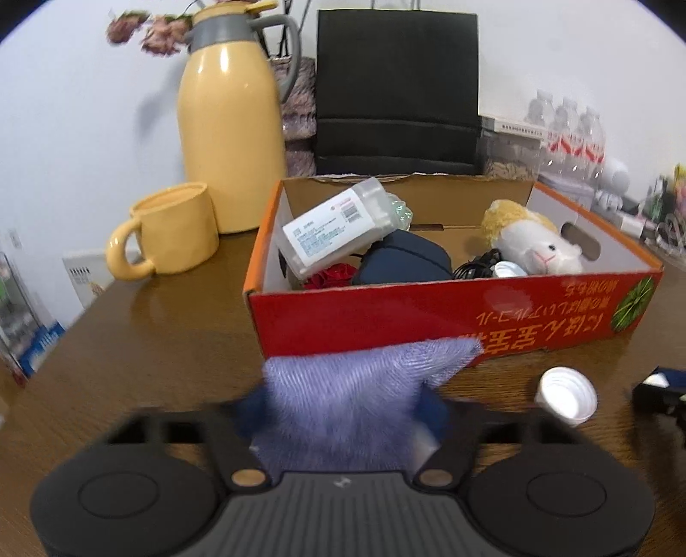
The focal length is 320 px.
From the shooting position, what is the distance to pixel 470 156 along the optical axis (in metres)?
0.437

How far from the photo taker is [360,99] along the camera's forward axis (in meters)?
0.416

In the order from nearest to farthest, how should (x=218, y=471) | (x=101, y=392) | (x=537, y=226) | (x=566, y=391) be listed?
(x=218, y=471)
(x=566, y=391)
(x=101, y=392)
(x=537, y=226)

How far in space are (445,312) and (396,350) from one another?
0.032 m

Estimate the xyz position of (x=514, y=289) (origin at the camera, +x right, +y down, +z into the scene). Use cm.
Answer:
(9.2, -1.0, 15.4)

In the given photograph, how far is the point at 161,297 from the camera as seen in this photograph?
0.278 metres

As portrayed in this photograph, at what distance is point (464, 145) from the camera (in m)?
0.429

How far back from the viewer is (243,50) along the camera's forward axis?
0.273 metres

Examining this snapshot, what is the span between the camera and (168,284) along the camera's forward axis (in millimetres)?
296

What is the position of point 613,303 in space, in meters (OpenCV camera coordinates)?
(0.204, -0.005, 0.176)

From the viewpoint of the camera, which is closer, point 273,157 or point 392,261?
point 392,261

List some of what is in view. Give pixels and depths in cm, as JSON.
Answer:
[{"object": "purple cloth", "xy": [365, 377], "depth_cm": 13.5}, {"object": "desk", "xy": [150, 342], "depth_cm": 22.5}, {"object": "red box", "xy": [428, 317], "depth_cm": 15.9}]

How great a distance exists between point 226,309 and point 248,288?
5.00 inches

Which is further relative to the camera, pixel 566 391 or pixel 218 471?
pixel 566 391

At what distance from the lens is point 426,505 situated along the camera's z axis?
0.166 ft

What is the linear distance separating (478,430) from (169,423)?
8.9 centimetres

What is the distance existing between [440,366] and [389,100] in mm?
438

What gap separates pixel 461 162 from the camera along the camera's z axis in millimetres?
447
